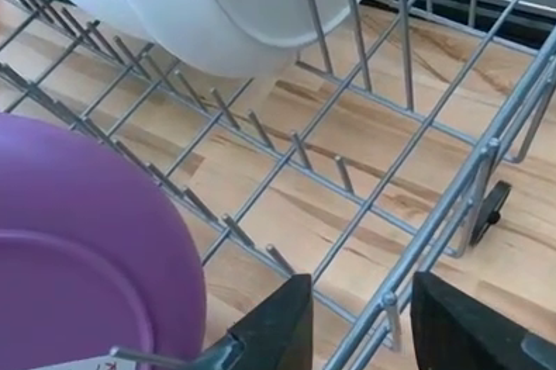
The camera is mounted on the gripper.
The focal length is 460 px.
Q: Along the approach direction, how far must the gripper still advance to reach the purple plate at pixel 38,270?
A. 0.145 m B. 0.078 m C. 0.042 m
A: C
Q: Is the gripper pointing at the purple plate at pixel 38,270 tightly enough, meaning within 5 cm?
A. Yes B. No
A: B
